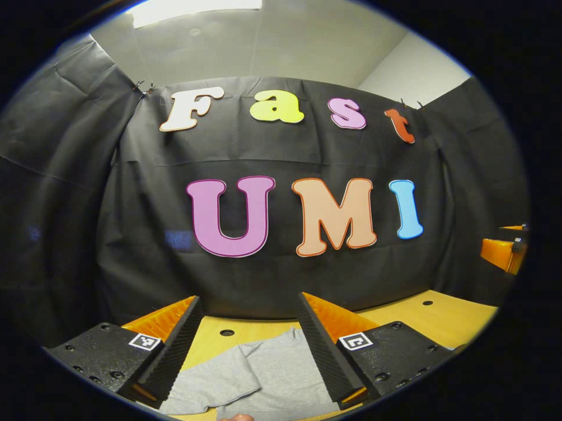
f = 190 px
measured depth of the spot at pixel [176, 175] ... 63.5 centimeters
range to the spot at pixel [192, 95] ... 71.5 centimeters
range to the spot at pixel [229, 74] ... 82.6 centimeters
